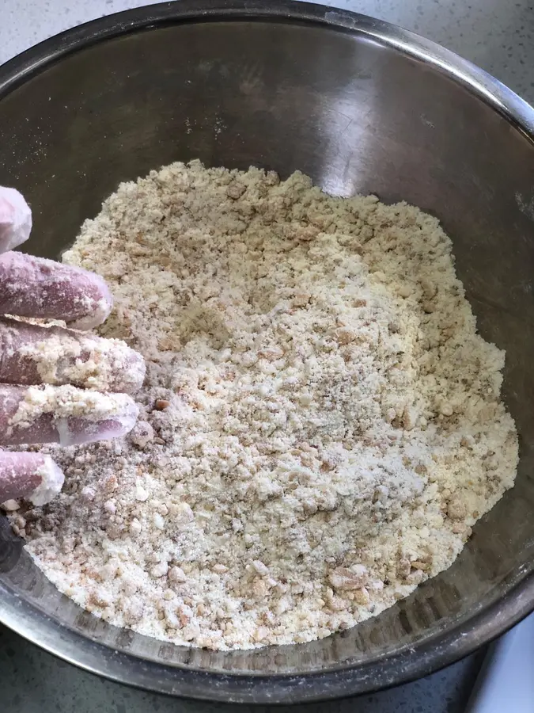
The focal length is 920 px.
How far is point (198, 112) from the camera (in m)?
0.390
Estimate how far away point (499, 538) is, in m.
0.326
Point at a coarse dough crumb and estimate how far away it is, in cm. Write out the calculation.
Pixel: (278, 414)
Opposite edges: (206, 644), (341, 200)
Apparent size = √((341 - 206)² + (644 - 200)²) = 464 px
Real size ≈ 17.5 cm
Depth = focal length × real size / apparent size = 920 × 17.5 / 464 = 34.7 cm
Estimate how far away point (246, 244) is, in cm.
39.2
